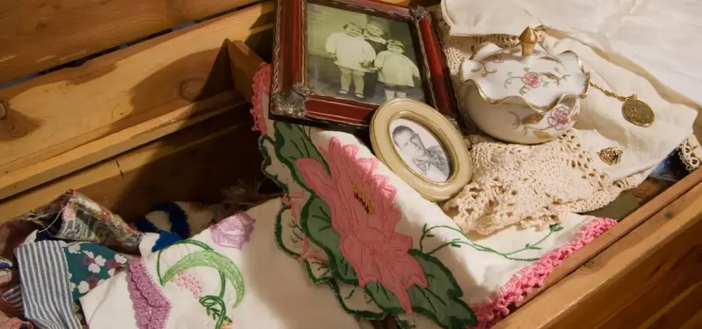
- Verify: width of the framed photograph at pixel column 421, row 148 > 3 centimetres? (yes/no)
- yes
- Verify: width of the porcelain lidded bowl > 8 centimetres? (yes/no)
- yes
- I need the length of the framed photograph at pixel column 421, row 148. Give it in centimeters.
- approximately 11.5 centimetres
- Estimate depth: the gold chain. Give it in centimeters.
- approximately 84.5 centimetres
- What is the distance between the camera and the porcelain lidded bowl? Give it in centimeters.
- approximately 75.4 centimetres
